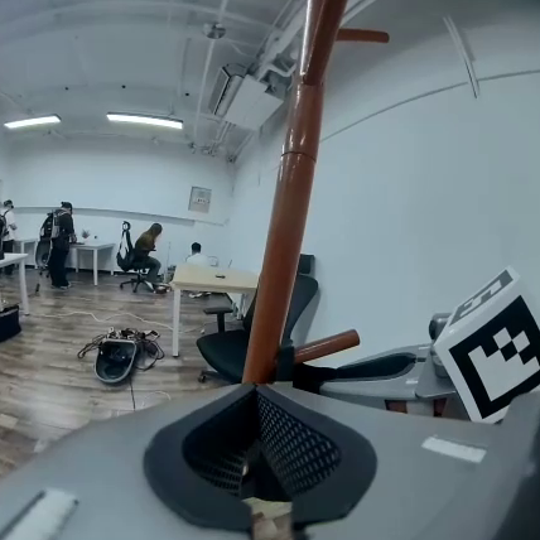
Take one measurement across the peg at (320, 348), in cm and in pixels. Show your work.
Real size ~ 6.6 cm
Edges: (294, 357), (359, 336)
Size in the image = sqrt((359 - 294)**2 + (357 - 336)**2) = 68 px
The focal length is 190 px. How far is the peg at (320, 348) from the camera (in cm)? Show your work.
Depth = focal length * real size / size in the image = 190 * 6.6 / 68 = 18.4 cm
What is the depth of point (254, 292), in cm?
175.9
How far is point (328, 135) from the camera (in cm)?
127.2
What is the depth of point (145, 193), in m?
3.582
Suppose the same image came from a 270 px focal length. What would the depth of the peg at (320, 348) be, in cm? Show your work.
Depth = focal length * real size / size in the image = 270 * 6.6 / 68 = 26.2 cm
